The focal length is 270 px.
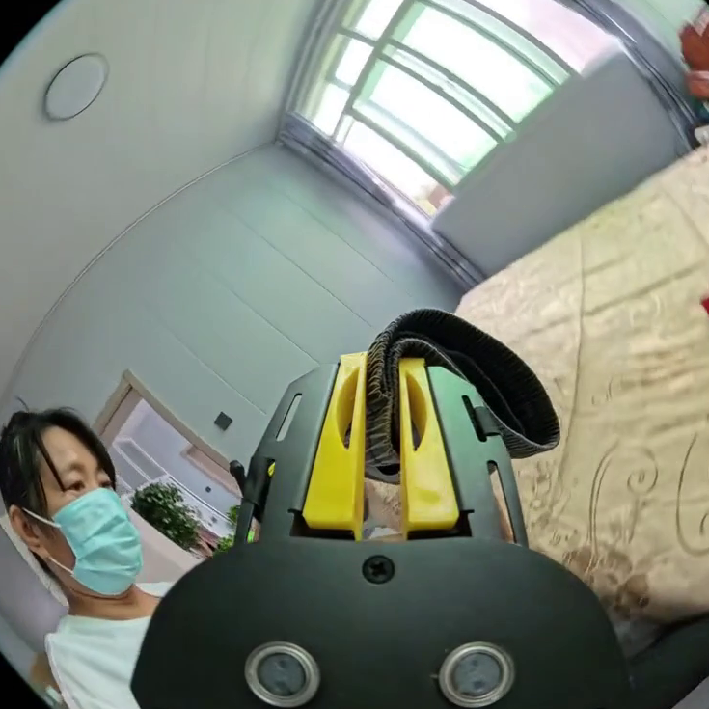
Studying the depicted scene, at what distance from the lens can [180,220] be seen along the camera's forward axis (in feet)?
8.395

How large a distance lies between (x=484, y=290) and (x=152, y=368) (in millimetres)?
3084

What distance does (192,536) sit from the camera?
9.006 ft

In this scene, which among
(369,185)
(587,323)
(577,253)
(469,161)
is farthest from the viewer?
(369,185)

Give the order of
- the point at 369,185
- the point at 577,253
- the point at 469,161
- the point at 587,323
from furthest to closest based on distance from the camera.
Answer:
1. the point at 369,185
2. the point at 469,161
3. the point at 577,253
4. the point at 587,323

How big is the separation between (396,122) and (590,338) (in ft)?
9.965

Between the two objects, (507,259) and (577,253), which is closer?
(577,253)

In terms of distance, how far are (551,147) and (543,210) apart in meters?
0.631

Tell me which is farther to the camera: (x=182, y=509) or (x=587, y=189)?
(x=182, y=509)

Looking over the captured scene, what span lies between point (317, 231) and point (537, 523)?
323.2 centimetres

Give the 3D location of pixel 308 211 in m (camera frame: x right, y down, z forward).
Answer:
(-0.589, -1.721, 3.029)

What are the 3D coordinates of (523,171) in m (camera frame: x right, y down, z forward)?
(1.494, -1.723, 1.852)

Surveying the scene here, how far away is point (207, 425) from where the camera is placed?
2215mm

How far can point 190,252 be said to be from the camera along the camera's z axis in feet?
8.277

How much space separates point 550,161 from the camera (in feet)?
5.283

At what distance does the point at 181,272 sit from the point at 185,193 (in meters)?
1.153

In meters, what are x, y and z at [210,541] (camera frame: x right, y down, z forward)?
(-2.359, 2.874, 3.335)

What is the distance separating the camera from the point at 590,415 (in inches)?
24.25

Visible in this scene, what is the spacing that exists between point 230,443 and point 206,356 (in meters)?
0.818

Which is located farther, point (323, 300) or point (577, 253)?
point (323, 300)

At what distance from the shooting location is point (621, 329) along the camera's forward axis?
0.662 m

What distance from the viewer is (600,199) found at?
1.485 metres

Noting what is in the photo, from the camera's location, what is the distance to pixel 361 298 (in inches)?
115.30
